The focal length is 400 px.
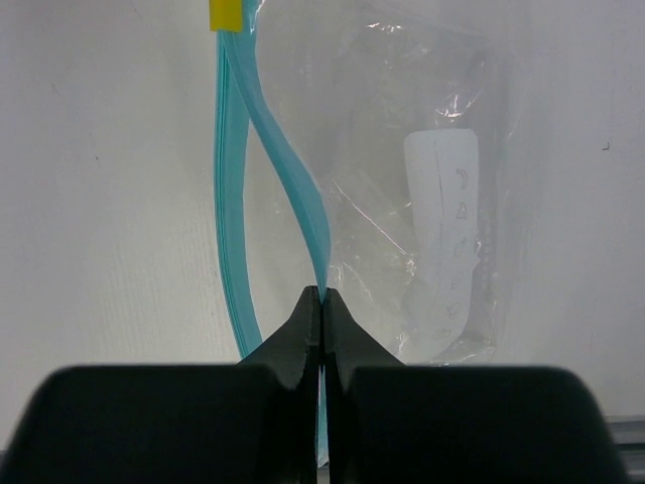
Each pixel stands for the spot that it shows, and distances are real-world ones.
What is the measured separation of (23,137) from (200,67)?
13.2 cm

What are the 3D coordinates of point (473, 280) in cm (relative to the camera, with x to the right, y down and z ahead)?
(9.8, 2.3, 26.4)

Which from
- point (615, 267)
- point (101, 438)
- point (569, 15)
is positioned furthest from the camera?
point (615, 267)

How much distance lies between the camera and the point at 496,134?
24.7 cm

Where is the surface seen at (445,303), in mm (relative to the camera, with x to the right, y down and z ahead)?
(81, 38, 267)

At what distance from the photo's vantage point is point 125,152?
262mm

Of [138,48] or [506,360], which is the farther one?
[506,360]

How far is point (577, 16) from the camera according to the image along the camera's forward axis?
233 millimetres

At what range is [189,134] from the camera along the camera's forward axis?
258 millimetres

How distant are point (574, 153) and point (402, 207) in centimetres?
11.3

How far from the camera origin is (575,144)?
24.5cm

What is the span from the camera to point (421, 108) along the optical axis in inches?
9.72

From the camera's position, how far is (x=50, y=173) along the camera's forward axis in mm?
268

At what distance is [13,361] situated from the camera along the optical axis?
0.29 meters

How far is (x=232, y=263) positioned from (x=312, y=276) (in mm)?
56

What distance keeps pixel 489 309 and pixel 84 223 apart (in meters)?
0.28

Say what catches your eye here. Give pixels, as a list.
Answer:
- clear zip-top bag (433, 202)
